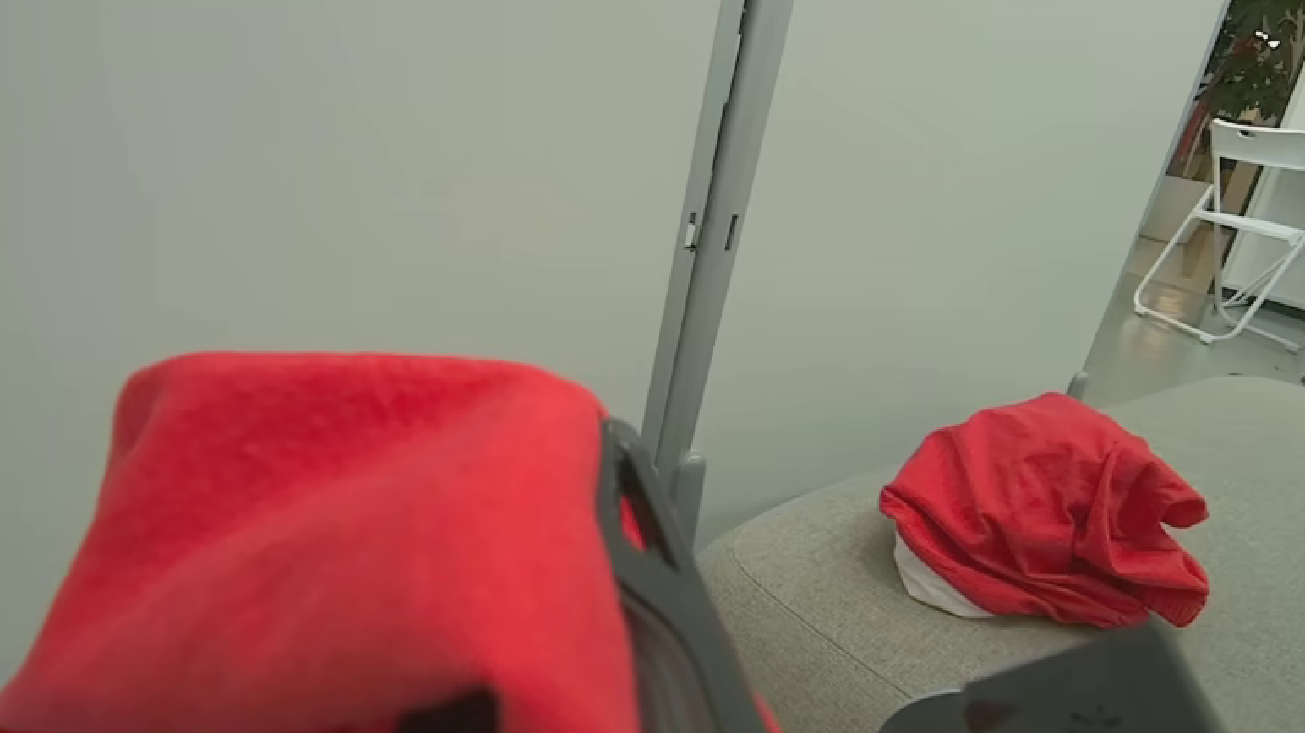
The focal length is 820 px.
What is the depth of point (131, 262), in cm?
49.4
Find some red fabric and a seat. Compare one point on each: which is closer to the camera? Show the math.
Red fabric: at (1031, 500), depth ≈ 45.3 cm
Seat: at (1256, 146), depth ≈ 264.8 cm
Comparison: 45.3 < 264.8
Answer: red fabric
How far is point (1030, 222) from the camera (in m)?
1.10
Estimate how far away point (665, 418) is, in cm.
84.8
